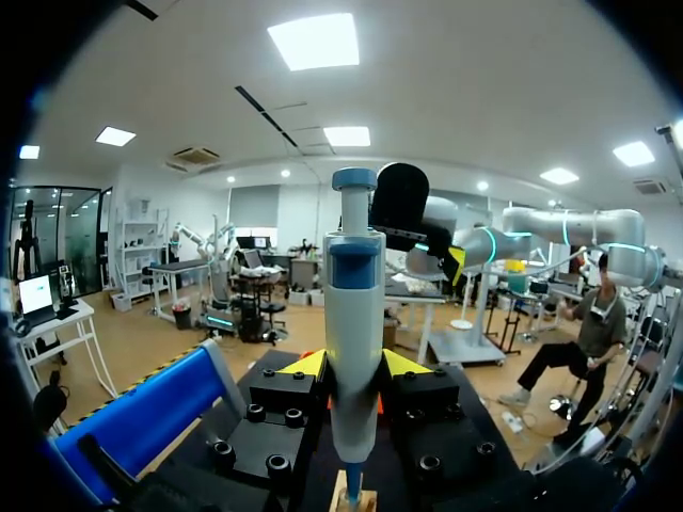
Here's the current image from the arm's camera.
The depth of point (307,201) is 533 centimetres.
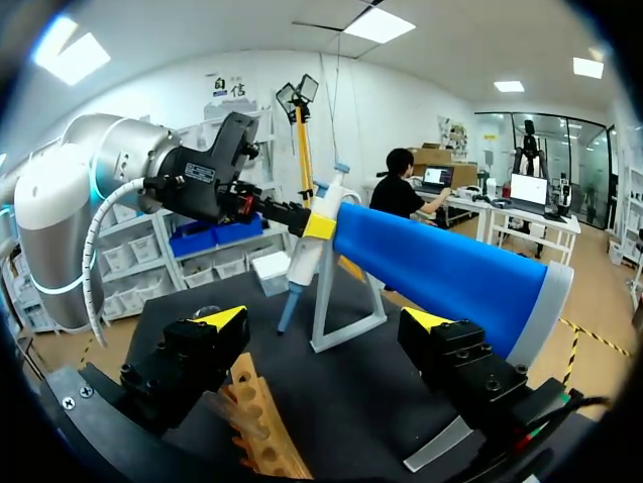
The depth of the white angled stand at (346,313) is 46 centimetres.
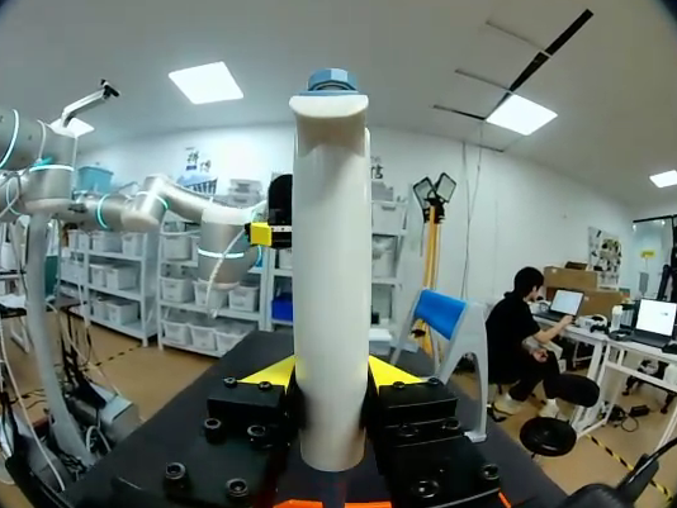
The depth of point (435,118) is 244 centimetres.
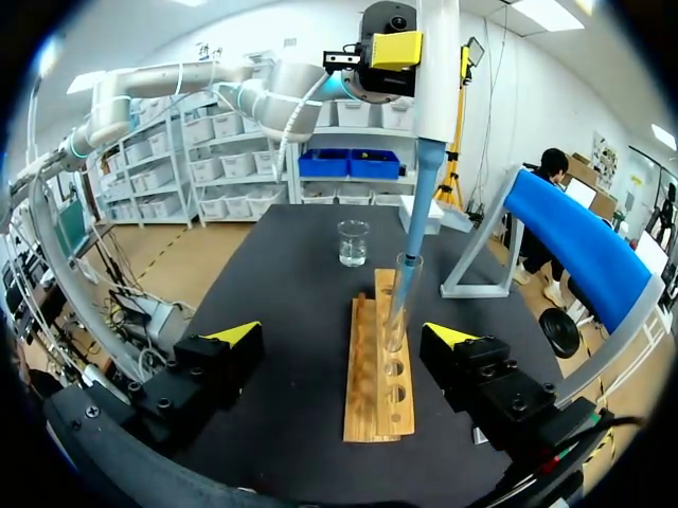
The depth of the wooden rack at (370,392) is 24 centimetres.
